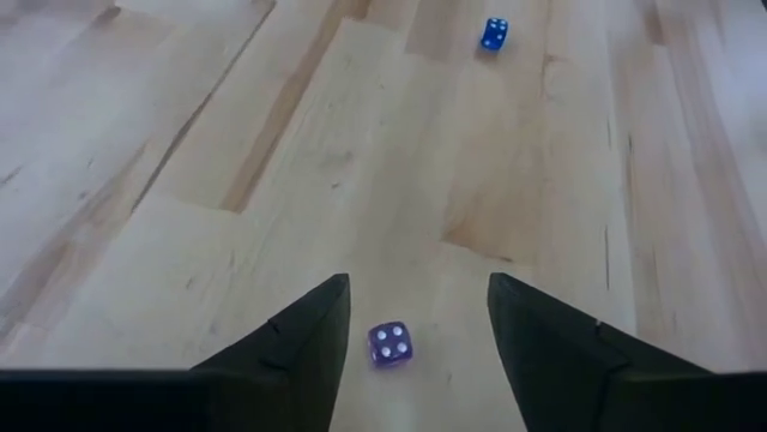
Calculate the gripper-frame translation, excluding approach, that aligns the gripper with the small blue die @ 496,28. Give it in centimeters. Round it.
6 cm right, 9 cm up
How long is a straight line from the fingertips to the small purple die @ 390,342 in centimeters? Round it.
4 cm
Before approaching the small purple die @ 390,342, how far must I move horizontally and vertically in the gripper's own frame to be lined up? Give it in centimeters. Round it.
1 cm left, 3 cm down
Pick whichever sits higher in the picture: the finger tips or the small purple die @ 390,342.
the finger tips
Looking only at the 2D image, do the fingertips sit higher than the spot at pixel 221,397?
yes
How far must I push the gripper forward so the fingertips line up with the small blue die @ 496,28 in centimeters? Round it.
17 cm
